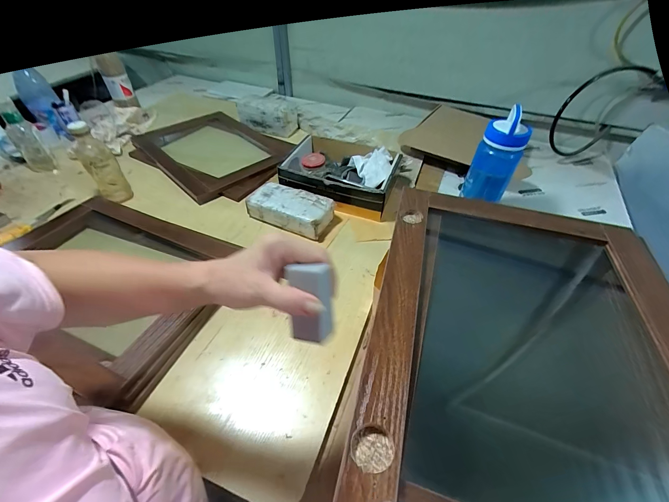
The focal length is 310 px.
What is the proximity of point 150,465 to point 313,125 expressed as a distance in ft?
3.356

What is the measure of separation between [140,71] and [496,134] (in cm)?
177.5

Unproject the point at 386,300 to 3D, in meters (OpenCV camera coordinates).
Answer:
(0.060, 0.057, 0.354)

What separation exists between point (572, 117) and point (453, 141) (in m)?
0.413

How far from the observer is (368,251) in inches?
29.30

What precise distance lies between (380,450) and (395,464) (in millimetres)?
20

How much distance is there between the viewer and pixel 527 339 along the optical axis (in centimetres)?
188.2

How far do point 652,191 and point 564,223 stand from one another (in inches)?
37.41

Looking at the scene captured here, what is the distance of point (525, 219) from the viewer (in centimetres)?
46.9

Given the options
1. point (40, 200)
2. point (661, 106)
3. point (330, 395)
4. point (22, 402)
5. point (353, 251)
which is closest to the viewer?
point (22, 402)

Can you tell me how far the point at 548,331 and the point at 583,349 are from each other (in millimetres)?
171

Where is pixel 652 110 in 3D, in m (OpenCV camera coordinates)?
(1.038, -0.459, 0.998)

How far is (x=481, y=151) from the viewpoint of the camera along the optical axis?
73.8 centimetres

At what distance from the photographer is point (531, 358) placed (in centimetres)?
190.1

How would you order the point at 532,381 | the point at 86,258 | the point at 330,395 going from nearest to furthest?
1. the point at 86,258
2. the point at 330,395
3. the point at 532,381

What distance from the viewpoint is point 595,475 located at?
177.7 centimetres

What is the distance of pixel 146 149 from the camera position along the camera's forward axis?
1.013 meters

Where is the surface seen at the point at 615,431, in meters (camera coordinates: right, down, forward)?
(1.646, 1.059, 1.792)

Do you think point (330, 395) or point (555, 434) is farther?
point (555, 434)

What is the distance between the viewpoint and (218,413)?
0.476m

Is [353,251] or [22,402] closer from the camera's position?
[22,402]

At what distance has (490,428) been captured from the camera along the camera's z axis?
2.214m

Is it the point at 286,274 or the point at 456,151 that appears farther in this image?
the point at 456,151
